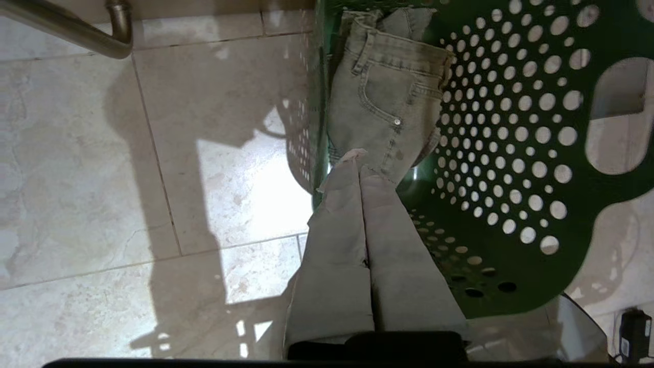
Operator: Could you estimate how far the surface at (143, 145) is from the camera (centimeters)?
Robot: 53.7
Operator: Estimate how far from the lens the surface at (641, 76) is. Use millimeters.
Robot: 739
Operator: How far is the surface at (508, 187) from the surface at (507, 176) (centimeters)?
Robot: 1.4
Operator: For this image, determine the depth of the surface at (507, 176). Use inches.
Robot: 15.6
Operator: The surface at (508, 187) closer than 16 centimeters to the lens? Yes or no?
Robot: no
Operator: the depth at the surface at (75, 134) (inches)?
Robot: 20.0
